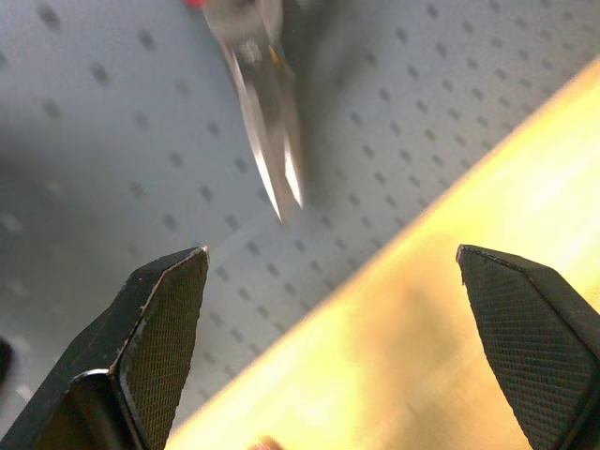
Give me the depth of the spot at pixel (100, 47).
14.7 cm
Range to the spot at pixel (487, 324)?
8.9 cm
How much is the distance from the spot at pixel (100, 47) to the spot at pixel (557, 24)?
31.0 cm
Does the camera see the spot at pixel (483, 303) from a shorter distance than the spot at pixel (52, 81)? Reply YES or NO.
YES
